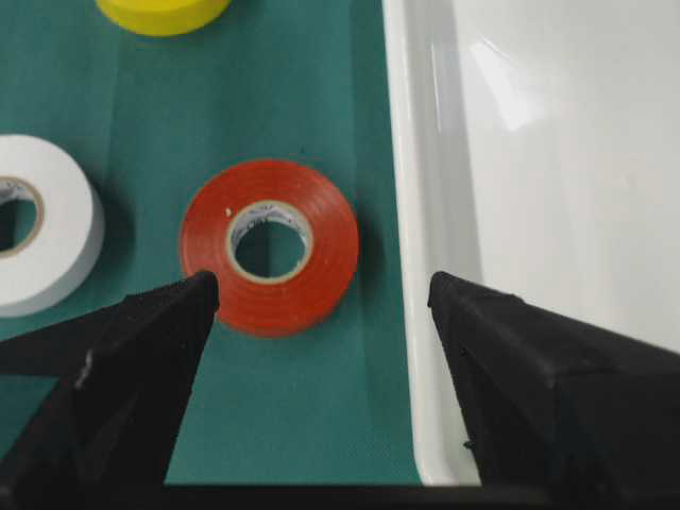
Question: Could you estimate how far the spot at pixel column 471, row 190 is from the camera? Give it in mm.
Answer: approximately 317 millimeters

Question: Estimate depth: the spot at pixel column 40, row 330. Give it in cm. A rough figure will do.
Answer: approximately 11 centimeters

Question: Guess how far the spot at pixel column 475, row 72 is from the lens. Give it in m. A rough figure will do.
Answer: approximately 0.34 meters

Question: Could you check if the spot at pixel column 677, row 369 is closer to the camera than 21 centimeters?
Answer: yes

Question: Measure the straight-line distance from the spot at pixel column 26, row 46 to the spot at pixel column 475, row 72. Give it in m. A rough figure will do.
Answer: approximately 0.22 meters

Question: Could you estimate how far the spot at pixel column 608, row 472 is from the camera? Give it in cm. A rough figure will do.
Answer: approximately 8 centimeters

